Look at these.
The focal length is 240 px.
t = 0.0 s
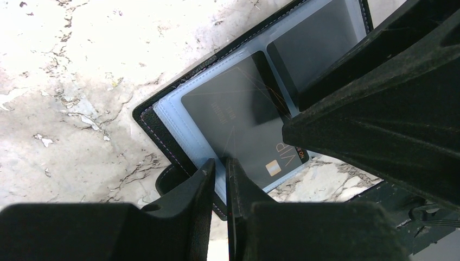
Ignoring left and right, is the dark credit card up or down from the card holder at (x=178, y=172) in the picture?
Up.

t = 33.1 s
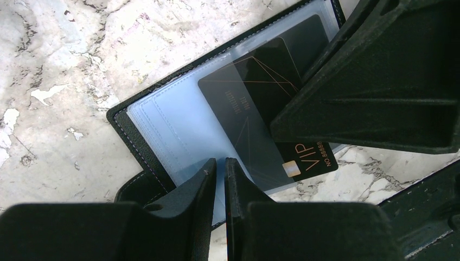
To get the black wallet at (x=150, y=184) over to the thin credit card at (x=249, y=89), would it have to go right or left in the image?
Right.

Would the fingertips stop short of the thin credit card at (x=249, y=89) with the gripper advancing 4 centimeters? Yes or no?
No.

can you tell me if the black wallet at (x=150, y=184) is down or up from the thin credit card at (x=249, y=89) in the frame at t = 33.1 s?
Down.

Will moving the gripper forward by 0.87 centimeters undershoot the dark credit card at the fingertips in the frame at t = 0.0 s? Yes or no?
Yes.

